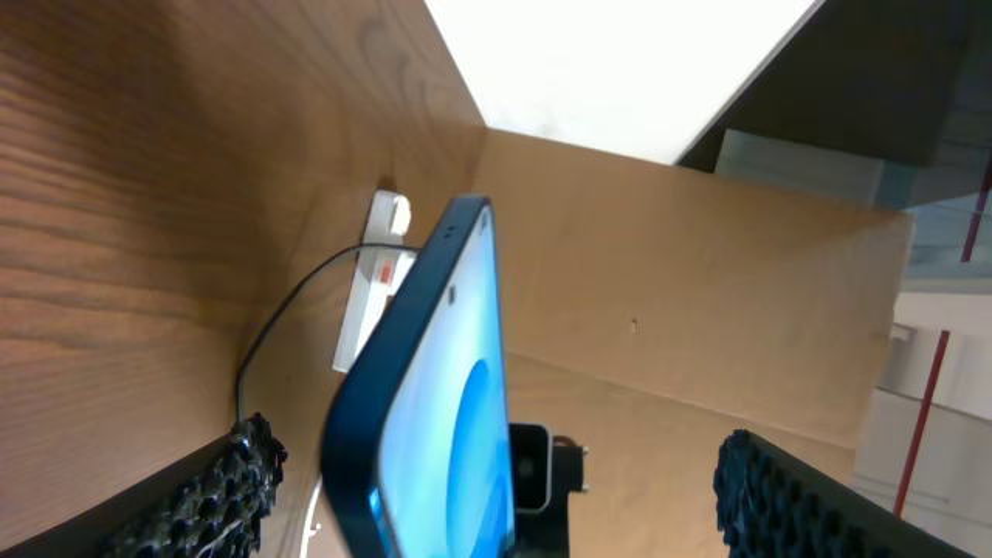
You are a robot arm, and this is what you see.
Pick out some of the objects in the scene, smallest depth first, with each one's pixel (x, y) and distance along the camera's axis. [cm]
1. blue smartphone: [416, 445]; 7.4 cm
2. white power strip: [378, 275]; 54.2 cm
3. cardboard box: [653, 313]; 90.7 cm

